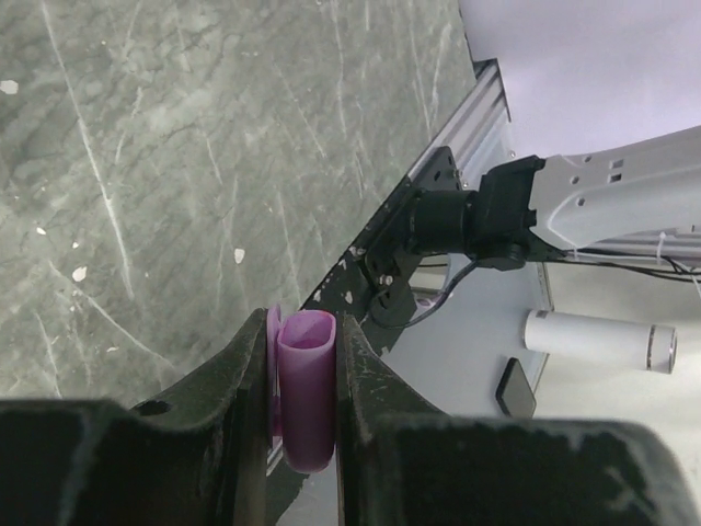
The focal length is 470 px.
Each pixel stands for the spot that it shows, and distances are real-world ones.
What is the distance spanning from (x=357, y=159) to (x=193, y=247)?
0.608ft

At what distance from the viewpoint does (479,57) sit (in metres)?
0.647

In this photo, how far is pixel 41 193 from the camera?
0.741ft

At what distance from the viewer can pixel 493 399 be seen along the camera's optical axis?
721mm

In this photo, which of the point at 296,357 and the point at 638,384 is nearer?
the point at 296,357

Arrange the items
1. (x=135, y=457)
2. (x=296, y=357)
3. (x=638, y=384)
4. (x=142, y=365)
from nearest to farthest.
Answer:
(x=135, y=457)
(x=296, y=357)
(x=142, y=365)
(x=638, y=384)

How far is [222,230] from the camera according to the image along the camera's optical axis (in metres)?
0.314

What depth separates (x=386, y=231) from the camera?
0.450 meters

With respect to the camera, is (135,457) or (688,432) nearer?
(135,457)

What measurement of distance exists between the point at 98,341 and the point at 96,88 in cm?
13.6

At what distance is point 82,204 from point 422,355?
0.391 meters

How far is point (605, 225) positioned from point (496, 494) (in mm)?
369

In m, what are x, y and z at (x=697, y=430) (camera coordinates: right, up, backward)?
(0.880, -0.425, -1.227)

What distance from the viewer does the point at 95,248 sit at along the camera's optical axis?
24.8cm

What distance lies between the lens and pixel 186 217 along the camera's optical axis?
11.46 inches

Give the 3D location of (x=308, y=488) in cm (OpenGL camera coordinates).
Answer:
(-0.5, -2.5, -5.3)

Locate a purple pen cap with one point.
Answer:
(307, 384)

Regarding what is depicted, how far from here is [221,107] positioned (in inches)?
12.09
